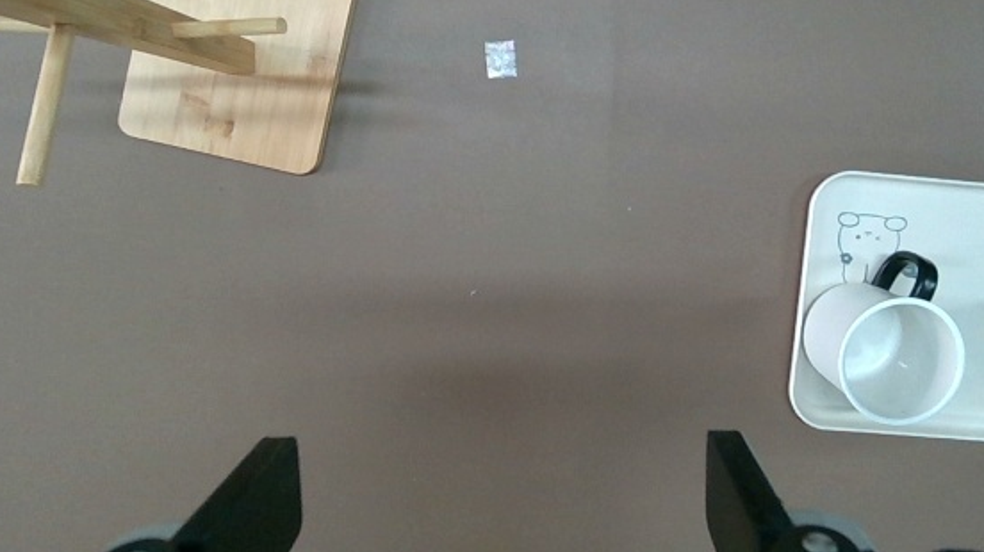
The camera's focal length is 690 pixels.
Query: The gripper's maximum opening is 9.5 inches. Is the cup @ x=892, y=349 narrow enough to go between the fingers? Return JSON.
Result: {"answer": true}
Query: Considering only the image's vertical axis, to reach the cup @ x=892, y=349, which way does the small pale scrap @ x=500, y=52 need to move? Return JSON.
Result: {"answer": "down"}
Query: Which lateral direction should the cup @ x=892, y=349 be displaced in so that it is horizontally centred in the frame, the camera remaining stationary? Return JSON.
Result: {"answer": "left"}
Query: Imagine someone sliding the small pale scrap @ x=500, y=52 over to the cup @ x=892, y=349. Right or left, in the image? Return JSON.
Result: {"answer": "right"}
